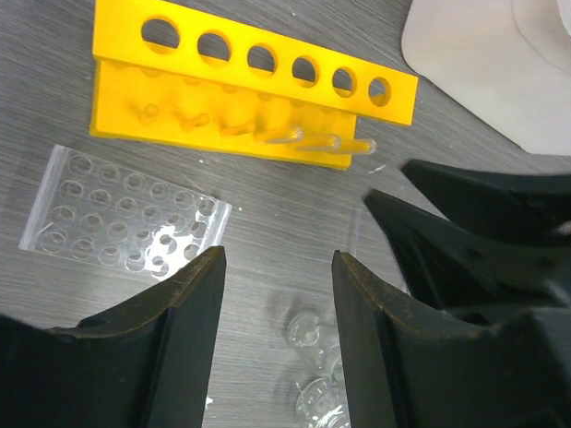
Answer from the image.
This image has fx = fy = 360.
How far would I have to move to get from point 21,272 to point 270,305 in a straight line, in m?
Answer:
approx. 0.213 m
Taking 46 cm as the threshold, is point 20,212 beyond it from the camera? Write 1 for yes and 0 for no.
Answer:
0
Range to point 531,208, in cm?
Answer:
approx. 18.6 cm
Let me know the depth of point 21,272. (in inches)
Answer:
approx. 10.6 in
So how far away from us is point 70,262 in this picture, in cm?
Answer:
approx. 28.3 cm
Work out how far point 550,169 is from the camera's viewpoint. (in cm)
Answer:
approx. 52.4 cm
